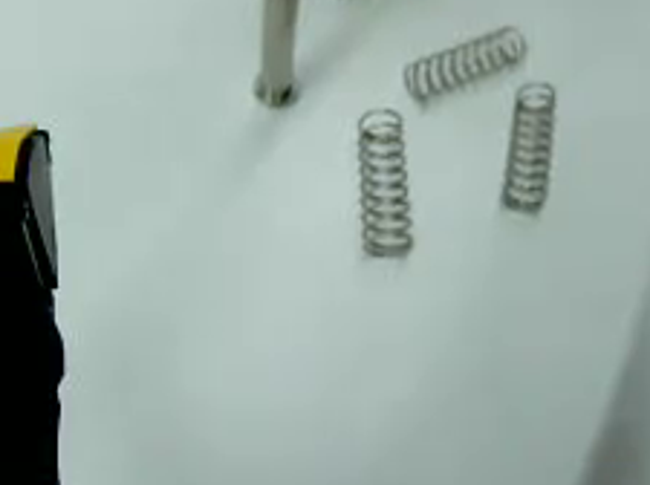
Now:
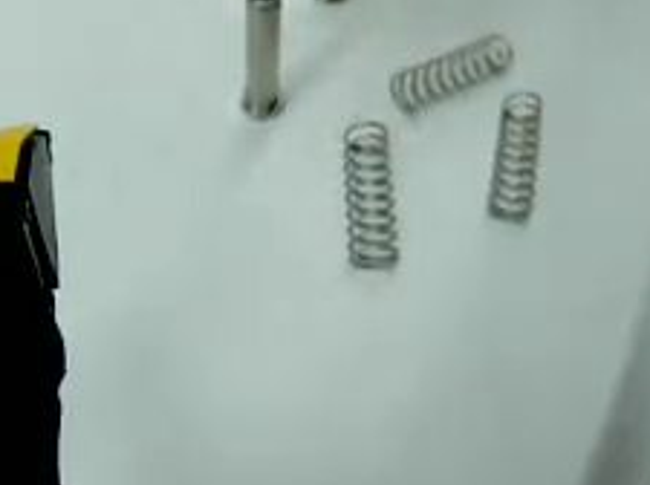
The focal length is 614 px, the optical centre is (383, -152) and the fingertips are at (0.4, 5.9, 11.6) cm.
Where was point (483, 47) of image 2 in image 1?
[497, 39]
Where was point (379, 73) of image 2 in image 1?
[394, 63]
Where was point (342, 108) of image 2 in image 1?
[356, 97]
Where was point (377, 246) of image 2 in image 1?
[391, 234]
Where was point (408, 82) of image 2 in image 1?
[423, 71]
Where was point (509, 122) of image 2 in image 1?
[523, 113]
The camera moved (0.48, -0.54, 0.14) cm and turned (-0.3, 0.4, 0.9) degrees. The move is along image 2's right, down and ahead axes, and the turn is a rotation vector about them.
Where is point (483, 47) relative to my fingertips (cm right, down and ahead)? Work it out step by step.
Same point in image 1: (497, 39)
Lens distortion: small
With the camera's turn undone = (497, 39) rotated by (0.3, -0.4, -0.9) degrees = (495, 33)
Shift in y = 33 − 47 = -14 px
Pixels from centre = 33 − (-152) = 185 px
Depth = (focal length × move down − pixels from centre × move ahead) ÷ shift = (614 × (-0.54) − 185 × 0.14) ÷ (-14) = (-331.56 − 25.9) ÷ (-14) = -357.46 ÷ (-14) = 25.5 cm
Right of the camera ≈ 4.4 cm
Down from the camera ≈ 8.7 cm
Offset = (right, down, depth) − fingertips = (4.4, 8.7, 25.5) − (0.4, 5.9, 11.6) = (4.0, 2.8, 13.9) cm
Between the fingers? no
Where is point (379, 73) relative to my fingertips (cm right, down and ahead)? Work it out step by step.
Same point in image 1: (394, 63)
Lens distortion: too large to triangulate
Estimated depth ≈ 24.2 cm
Right of the camera ≈ -0.1 cm
Down from the camera ≈ 9.3 cm
Offset = (right, down, depth) − fingertips = (-0.1, 9.3, 24.2) − (0.4, 5.9, 11.6) = (-0.5, 3.4, 12.6) cm
Between the fingers? no
